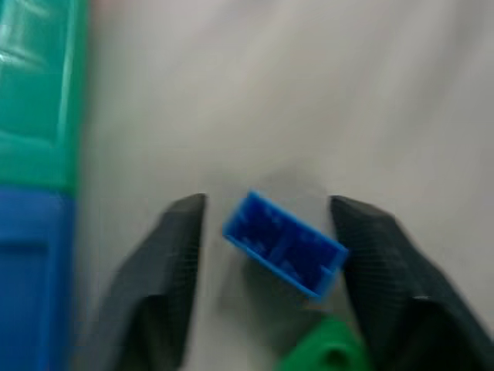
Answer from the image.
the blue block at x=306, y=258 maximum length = 0.03 metres.
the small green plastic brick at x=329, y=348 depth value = 0.08 metres.
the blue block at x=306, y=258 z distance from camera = 0.09 metres.
